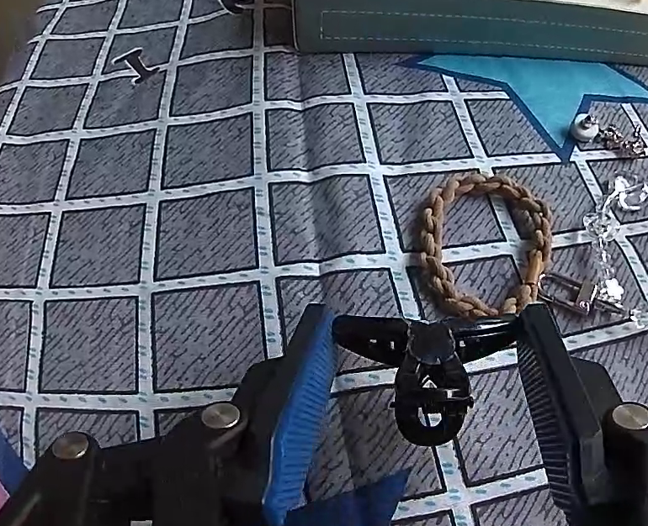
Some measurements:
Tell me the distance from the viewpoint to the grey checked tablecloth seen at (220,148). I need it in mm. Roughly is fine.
Roughly 202 mm.
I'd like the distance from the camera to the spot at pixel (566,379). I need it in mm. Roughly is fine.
Roughly 81 mm.
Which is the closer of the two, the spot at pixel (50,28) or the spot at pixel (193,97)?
The spot at pixel (193,97) is closer.
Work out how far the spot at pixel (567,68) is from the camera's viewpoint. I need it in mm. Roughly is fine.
The spot at pixel (567,68) sits about 226 mm away.
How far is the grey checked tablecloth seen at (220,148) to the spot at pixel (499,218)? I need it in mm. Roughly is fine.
Roughly 111 mm in a straight line.
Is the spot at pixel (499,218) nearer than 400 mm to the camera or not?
yes
